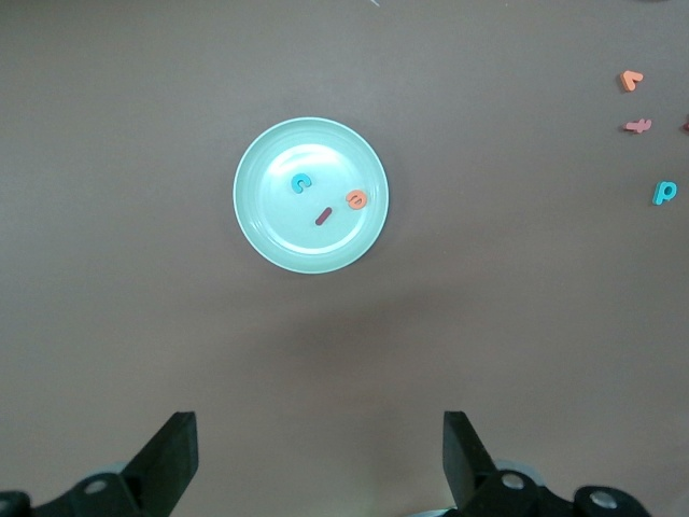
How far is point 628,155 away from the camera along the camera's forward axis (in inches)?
21.89

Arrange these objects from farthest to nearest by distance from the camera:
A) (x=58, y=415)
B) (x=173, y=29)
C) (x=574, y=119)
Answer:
(x=58, y=415)
(x=574, y=119)
(x=173, y=29)

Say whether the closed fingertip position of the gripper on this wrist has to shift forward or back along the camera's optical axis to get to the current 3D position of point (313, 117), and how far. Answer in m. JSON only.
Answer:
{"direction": "forward", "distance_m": 0.344}

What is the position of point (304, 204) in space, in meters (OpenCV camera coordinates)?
(-0.058, -0.078, 0.552)

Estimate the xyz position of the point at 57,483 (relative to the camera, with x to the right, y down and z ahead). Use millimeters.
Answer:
(-441, 334, 629)

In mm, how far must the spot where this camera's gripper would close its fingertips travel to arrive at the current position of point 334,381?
458

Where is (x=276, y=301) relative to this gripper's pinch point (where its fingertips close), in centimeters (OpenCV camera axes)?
(-9.0, -1.0, 41.8)

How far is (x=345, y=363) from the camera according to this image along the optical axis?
0.603m

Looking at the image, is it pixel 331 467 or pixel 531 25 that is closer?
pixel 531 25

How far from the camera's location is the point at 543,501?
9.9cm

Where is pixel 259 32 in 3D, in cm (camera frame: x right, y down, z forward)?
(-10.9, -28.6, 51.3)

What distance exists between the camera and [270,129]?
1.681 ft

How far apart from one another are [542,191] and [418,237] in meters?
0.178

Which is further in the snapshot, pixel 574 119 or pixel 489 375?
pixel 489 375

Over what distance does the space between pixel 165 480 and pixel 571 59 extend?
622 mm

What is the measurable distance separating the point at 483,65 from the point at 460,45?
0.127 feet

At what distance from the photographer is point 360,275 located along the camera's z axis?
57.8 centimetres

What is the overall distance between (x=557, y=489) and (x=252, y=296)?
56.5 cm

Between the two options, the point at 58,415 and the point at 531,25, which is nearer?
the point at 531,25

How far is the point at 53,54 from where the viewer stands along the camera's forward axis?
511 mm

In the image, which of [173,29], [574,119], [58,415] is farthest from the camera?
[58,415]

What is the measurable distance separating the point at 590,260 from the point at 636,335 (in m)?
0.141

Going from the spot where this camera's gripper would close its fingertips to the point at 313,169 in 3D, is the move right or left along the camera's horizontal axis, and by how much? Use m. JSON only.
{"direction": "left", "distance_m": 0.034}

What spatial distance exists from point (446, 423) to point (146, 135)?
53.2 centimetres

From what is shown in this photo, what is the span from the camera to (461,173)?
555mm

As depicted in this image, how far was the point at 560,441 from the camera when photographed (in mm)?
639

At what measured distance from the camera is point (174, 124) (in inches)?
20.93
